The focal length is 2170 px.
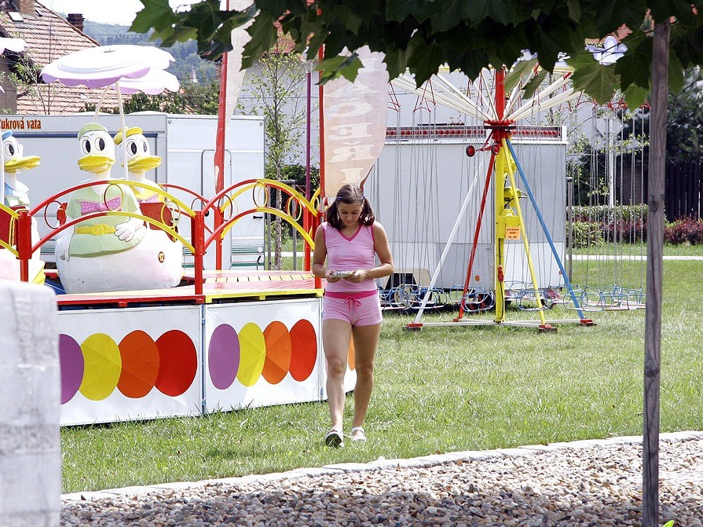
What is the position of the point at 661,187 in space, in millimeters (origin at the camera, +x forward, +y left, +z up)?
(8563, -1224, 300)

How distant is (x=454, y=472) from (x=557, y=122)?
3021 cm

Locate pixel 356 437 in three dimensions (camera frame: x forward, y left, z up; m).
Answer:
(13.64, -0.03, -1.09)

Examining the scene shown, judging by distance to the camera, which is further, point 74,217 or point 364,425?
point 74,217

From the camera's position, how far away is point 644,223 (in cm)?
5181

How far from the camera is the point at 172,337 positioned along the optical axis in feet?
52.6

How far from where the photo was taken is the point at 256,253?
37946 mm

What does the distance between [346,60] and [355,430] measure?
568cm

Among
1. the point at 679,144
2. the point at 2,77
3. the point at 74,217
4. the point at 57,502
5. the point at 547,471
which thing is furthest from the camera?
the point at 679,144

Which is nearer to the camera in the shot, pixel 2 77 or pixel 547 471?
pixel 547 471

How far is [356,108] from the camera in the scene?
17199 millimetres

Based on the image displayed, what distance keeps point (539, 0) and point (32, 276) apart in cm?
1055

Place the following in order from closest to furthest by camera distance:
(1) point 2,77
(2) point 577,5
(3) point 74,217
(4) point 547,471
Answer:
(2) point 577,5
(4) point 547,471
(3) point 74,217
(1) point 2,77

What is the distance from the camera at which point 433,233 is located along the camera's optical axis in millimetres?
33305

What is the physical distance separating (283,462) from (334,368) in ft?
5.45

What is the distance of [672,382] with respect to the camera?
60.3ft

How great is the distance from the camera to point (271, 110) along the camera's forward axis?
175 feet

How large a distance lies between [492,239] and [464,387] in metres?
13.6

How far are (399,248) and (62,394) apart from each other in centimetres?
1883

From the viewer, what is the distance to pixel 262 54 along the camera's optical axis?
8.69m

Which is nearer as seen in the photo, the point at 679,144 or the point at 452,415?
the point at 452,415

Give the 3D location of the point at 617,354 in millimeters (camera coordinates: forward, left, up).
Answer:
(22428, -2749, -941)

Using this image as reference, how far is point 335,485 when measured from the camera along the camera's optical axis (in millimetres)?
11044
